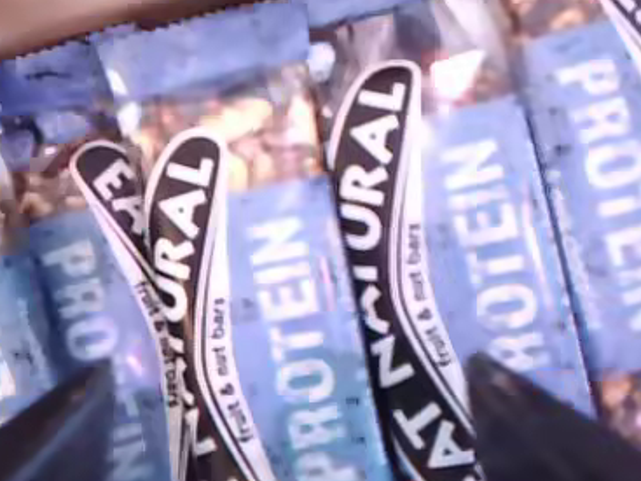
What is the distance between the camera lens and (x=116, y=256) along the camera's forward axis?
6.65 inches

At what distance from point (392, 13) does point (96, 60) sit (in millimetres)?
63

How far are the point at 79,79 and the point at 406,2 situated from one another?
0.07 meters

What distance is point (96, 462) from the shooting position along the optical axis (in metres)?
0.12

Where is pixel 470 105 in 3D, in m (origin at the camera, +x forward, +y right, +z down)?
(0.154, 0.029, -0.026)

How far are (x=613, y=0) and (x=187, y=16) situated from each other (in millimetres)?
89

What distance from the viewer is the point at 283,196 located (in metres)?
0.15

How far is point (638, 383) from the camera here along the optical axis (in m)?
0.16

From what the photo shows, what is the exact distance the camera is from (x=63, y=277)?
16.7 cm

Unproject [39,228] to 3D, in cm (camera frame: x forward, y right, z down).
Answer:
(16.8, -6.1, -0.3)

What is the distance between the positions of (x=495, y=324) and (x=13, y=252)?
0.318 ft

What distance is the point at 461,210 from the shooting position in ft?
0.51

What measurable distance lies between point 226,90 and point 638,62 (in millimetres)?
80

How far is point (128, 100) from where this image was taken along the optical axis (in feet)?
0.51

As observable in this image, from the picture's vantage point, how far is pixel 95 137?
0.17m

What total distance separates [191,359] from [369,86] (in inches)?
2.52

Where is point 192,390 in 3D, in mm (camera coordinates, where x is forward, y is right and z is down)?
(154, -25, 29)

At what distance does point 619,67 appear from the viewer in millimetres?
156
